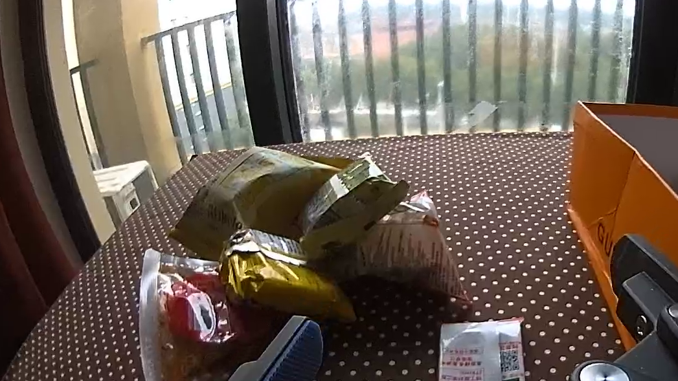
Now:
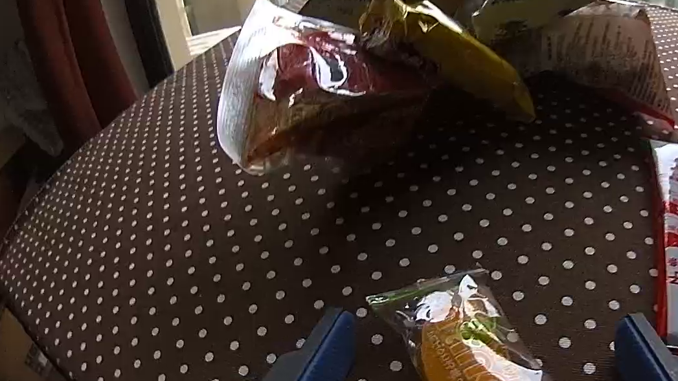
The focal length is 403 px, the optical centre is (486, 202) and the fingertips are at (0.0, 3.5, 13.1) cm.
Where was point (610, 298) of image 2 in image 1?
out of view
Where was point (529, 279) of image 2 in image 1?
out of view
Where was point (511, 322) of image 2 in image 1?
out of view
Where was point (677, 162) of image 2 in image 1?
[456, 347]
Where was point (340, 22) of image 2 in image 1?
[208, 255]
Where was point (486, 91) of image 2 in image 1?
[313, 312]
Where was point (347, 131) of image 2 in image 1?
[224, 363]
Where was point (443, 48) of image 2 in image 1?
[272, 296]
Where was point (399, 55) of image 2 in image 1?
[246, 302]
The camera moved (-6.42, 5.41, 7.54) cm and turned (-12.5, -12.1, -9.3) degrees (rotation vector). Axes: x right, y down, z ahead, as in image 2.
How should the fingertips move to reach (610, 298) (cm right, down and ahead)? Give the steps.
In image 1: out of view, so can't triangulate
Depth ≈ 13.0 cm
Right of the camera ≈ 4.2 cm
Down from the camera ≈ 3.3 cm
From the fingertips = (right, down, depth) − fingertips = (4.2, 3.3, 13.0) − (0.0, 3.5, 13.1) = (4.2, -0.2, -0.1) cm
Is that point where the fingertips would close? maybe
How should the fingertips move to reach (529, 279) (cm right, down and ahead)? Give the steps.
In image 1: out of view, so can't triangulate
Depth ≈ 13.6 cm
Right of the camera = (x − centre x) × depth / focal length = (529 − 486) × 13.6 / 403 = 1.5 cm
Down from the camera = (y − centre y) × depth / focal length = (279 − 202) × 13.6 / 403 = 2.6 cm
From the fingertips = (right, down, depth) − fingertips = (1.5, 2.6, 13.6) − (0.0, 3.5, 13.1) = (1.5, -0.9, 0.5) cm
Is that point where the fingertips would close? maybe
